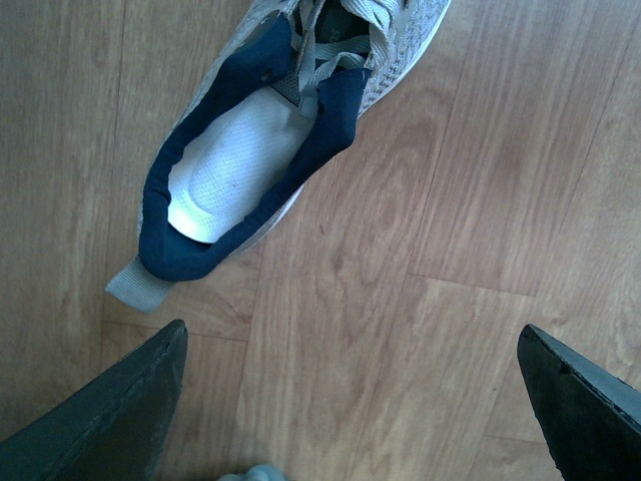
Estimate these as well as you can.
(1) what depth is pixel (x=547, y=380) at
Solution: 0.089 m
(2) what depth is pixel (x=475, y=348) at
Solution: 0.317 m
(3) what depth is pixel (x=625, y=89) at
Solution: 0.269 m
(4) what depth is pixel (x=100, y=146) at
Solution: 0.253 m
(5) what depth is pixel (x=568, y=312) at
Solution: 0.315 m
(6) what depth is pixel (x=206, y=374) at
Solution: 0.304 m
